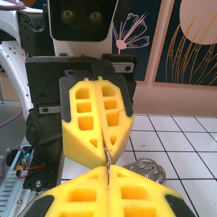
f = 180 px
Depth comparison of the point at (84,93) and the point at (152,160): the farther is the point at (152,160).
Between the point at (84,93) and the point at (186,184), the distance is 43 cm.
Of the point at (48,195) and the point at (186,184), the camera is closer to the point at (48,195).
